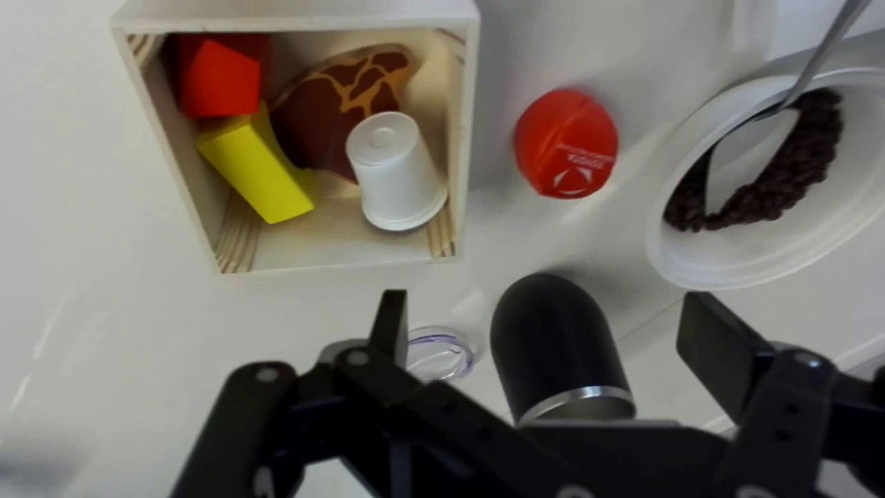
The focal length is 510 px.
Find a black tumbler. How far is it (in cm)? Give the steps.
Location: (554, 353)
Edges: (498, 373), (611, 336)
Apparent span = √((611 - 498)² + (373 - 336)²) = 119 px
Actual span ≈ 8.2 cm
Depth = focal length × actual span / apparent span = 510 × 8.2 / 119 = 35.1 cm
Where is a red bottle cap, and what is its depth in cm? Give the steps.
Location: (567, 132)
Edges: (566, 90), (566, 198)
Apparent span = 198 - 90 = 108 px
Actual span ≈ 5.8 cm
Depth = focal length × actual span / apparent span = 510 × 5.8 / 108 = 27.4 cm
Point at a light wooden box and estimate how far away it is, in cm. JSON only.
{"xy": [318, 28], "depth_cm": 18.6}
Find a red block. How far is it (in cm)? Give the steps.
Location: (222, 57)
Edges: (177, 76), (262, 74)
Apparent span = √((262 - 177)² + (76 - 74)²) = 85 px
Actual span ≈ 3.4 cm
Depth = focal length × actual span / apparent span = 510 × 3.4 / 85 = 20.4 cm
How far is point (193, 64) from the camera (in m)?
0.207
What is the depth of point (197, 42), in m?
0.202
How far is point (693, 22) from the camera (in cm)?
26.6
